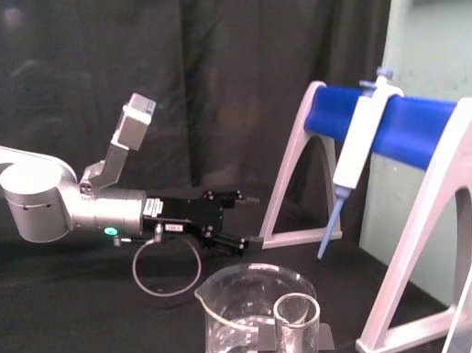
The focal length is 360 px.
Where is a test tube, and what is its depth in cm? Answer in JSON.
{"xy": [297, 311], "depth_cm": 14.3}
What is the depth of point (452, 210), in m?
0.807
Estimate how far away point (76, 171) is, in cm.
78.3
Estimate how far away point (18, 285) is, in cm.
47.6
